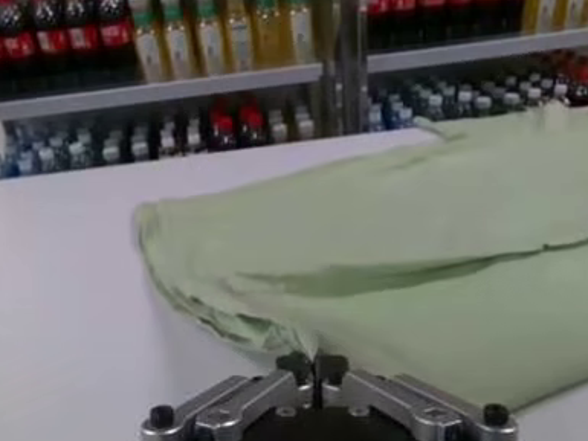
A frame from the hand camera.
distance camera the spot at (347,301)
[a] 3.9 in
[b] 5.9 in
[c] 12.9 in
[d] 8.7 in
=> c
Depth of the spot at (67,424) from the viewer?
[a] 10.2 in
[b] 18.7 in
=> a
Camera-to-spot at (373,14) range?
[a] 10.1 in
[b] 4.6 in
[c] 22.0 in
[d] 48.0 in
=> d
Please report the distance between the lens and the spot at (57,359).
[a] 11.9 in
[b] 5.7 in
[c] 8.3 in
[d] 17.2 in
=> a
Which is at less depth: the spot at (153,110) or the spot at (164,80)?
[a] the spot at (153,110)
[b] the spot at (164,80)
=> b
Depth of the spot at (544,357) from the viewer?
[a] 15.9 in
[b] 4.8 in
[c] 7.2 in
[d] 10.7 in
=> d
